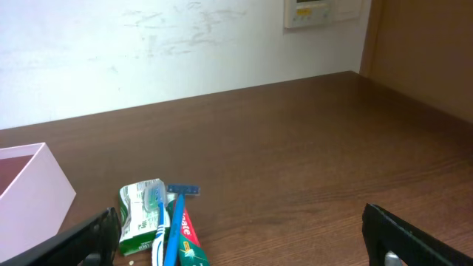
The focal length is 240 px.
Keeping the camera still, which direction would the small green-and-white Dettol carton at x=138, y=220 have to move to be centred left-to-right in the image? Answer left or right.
Right
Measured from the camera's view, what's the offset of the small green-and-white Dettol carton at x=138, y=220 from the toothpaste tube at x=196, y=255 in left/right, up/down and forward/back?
2.7 inches left, 1.1 inches up, 0.9 inches forward
